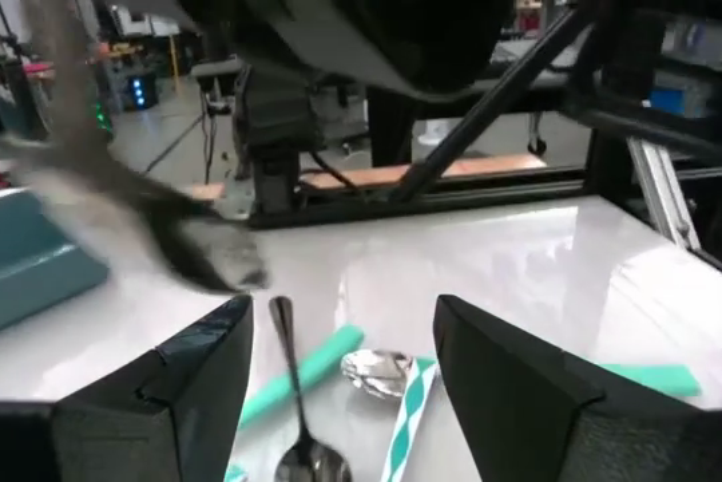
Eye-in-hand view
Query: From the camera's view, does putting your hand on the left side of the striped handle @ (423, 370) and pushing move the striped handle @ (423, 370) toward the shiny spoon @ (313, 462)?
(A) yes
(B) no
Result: B
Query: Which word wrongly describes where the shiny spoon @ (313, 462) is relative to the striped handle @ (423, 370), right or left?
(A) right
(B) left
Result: A
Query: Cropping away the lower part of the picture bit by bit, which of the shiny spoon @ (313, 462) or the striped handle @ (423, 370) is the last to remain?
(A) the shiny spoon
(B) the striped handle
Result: B
